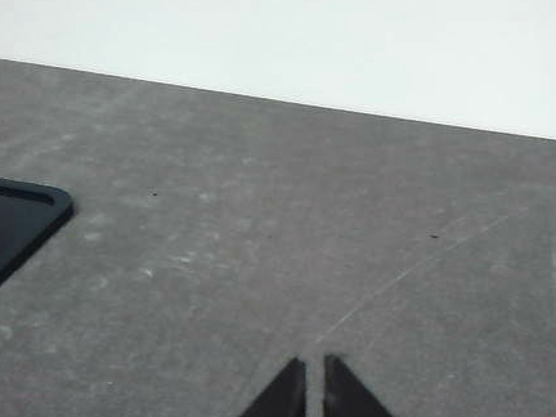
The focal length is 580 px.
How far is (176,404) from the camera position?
283 mm

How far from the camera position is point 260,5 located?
678 mm

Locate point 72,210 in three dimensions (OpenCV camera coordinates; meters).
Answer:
(-0.149, 0.002, 0.435)

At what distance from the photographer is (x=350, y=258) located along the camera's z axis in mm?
415

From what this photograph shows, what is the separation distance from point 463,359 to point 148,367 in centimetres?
17.6

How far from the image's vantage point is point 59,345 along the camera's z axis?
31.2 centimetres

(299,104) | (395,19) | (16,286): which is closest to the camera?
(16,286)

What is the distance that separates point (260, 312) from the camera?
35.1 centimetres

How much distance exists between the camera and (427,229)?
0.46 m

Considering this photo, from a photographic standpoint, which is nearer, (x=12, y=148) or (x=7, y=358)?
(x=7, y=358)

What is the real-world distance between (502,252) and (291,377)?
37.2 centimetres

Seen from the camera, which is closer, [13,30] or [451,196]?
[451,196]

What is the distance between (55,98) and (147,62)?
0.13m

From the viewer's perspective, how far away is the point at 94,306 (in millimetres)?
343

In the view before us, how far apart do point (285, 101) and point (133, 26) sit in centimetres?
19.7

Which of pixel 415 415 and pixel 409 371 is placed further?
pixel 409 371

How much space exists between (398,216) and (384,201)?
0.090 feet

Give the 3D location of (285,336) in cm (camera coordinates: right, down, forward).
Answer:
(0.4, 7.4, 33.4)

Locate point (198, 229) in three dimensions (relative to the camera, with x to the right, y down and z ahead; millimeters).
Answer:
(-58, 16, 432)

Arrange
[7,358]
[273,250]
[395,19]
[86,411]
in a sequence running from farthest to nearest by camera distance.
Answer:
[395,19], [273,250], [7,358], [86,411]

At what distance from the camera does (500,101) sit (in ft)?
2.24

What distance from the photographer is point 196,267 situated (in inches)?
15.28

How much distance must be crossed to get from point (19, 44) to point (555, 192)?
640mm
